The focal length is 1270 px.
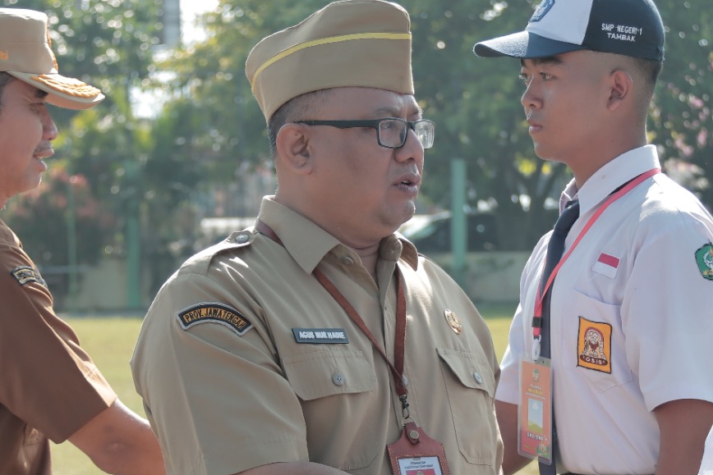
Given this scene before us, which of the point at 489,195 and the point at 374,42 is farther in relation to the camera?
the point at 489,195

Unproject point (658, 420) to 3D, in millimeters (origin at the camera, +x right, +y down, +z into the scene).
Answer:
(713, 433, 2952)

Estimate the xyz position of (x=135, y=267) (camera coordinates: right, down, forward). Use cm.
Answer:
(-550, 75, 3226)

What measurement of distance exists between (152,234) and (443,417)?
31.0 m

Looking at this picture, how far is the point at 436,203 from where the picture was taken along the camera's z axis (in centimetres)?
3390

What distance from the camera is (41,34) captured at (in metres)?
3.23

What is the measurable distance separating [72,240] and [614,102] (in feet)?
96.2

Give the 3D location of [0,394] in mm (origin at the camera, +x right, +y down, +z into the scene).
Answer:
(-777, 345, 2841)

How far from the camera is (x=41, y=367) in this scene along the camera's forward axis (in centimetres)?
287

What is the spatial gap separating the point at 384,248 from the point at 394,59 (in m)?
0.42

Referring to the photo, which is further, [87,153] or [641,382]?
[87,153]

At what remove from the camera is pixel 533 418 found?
3.29 meters

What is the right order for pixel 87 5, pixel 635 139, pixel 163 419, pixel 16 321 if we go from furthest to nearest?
pixel 87 5
pixel 635 139
pixel 16 321
pixel 163 419

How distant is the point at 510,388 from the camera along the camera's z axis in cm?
357

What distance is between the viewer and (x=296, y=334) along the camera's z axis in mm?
2479

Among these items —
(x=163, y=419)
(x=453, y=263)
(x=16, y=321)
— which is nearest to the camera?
(x=163, y=419)

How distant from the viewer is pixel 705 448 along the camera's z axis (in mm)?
2542

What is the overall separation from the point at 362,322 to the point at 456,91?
93.7ft

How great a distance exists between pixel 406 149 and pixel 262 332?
21.6 inches

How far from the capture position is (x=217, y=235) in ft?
111

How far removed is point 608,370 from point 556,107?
0.74 metres

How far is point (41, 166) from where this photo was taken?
3.37 meters
